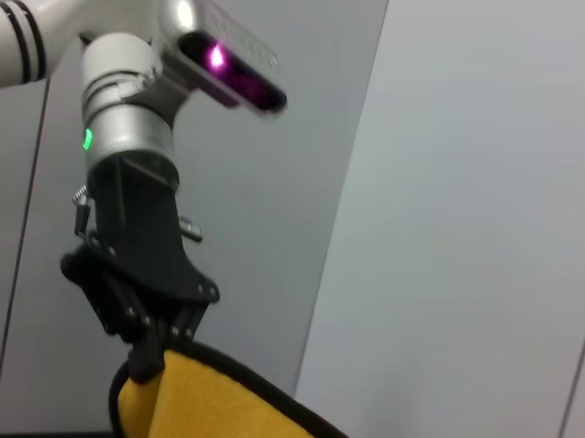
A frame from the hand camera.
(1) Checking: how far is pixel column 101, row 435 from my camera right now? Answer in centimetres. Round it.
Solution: Pixel column 101, row 435 sits about 83 cm away.
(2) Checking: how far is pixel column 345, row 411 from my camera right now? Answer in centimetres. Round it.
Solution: Pixel column 345, row 411 sits about 89 cm away.
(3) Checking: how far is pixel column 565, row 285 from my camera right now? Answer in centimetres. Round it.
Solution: Pixel column 565, row 285 sits about 65 cm away.
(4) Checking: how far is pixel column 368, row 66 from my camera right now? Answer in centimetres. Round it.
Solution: Pixel column 368, row 66 sits about 92 cm away.
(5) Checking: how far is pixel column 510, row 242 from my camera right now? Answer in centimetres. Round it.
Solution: Pixel column 510, row 242 sits about 71 cm away.
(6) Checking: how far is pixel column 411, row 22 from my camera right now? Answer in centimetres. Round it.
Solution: Pixel column 411, row 22 sits about 88 cm away.
